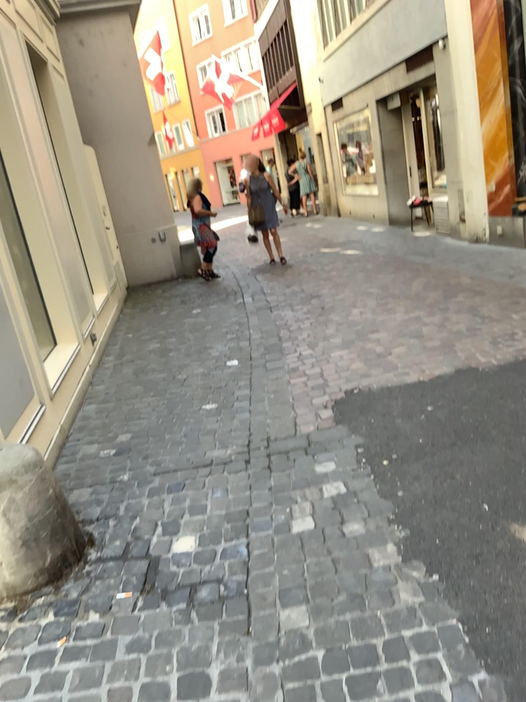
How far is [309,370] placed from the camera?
407cm

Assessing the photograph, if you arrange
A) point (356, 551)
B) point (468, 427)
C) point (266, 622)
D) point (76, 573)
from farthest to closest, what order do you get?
point (468, 427), point (76, 573), point (356, 551), point (266, 622)

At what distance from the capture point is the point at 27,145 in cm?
452

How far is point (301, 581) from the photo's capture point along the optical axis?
2.02m

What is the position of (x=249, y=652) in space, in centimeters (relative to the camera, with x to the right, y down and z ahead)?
(-4, 91, 176)

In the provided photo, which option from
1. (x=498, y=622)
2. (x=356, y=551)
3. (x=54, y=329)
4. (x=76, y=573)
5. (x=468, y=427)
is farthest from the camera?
(x=54, y=329)

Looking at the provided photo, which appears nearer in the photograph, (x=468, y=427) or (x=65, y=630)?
(x=65, y=630)

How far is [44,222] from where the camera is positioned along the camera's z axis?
4422 millimetres

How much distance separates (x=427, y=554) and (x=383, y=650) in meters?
0.43

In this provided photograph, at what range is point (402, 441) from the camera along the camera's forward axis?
2818 mm

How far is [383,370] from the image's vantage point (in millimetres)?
3779

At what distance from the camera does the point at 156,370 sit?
184 inches

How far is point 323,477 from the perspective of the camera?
8.71 feet

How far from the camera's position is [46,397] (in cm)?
323

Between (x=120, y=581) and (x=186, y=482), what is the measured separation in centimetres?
70

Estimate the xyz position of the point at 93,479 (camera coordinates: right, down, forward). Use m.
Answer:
(-0.87, 0.66, 2.99)

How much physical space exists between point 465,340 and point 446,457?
5.31 ft

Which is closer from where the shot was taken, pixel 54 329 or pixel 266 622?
pixel 266 622

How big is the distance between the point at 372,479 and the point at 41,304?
8.71 feet

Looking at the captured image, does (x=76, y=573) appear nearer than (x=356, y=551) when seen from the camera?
No

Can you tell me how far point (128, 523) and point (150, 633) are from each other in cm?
70

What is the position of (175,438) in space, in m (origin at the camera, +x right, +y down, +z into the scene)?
(-0.50, 0.51, 3.33)

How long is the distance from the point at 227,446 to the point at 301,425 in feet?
1.41
